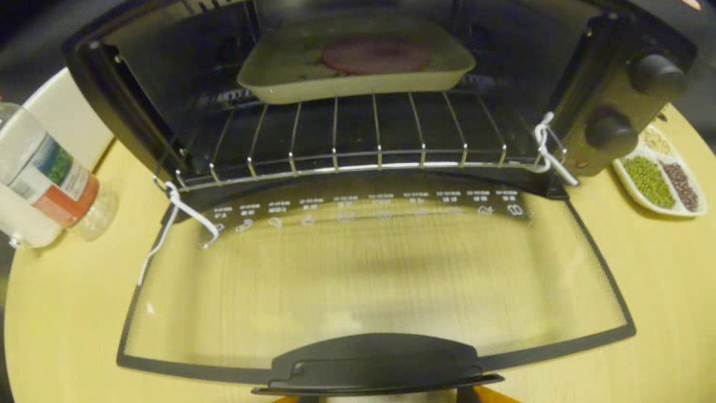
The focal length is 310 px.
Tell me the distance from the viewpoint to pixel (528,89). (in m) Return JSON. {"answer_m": 0.182}
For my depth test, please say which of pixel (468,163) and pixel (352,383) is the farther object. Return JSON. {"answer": "pixel (468,163)"}
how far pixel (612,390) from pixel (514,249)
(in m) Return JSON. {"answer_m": 0.143}
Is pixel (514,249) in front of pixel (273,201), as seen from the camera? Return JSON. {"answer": true}
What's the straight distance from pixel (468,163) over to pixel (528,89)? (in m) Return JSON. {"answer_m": 0.082}
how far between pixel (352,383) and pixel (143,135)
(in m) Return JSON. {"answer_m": 0.197}
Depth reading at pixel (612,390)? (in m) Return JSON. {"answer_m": 0.115}
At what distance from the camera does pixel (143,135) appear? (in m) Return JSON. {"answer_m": 0.157}
